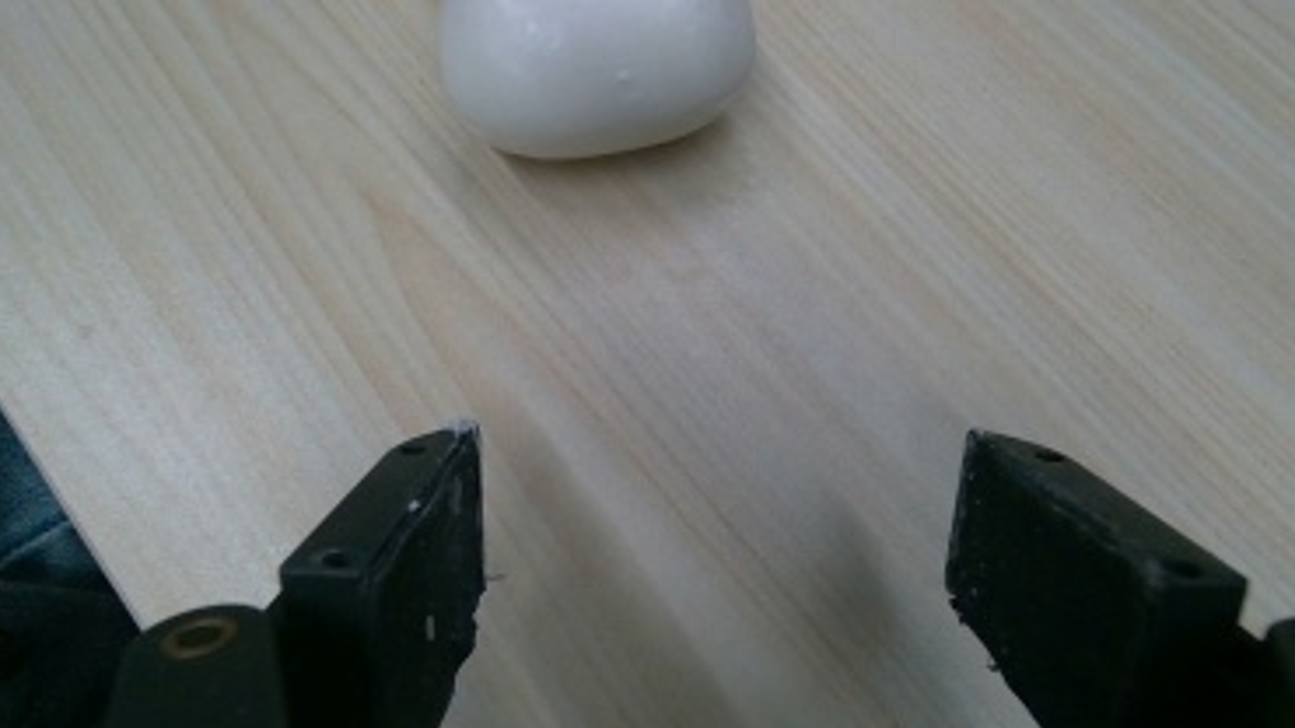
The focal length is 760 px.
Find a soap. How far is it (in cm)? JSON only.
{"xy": [600, 71], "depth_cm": 11.2}
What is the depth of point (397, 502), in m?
0.07
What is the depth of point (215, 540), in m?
0.12
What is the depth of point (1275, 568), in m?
0.12
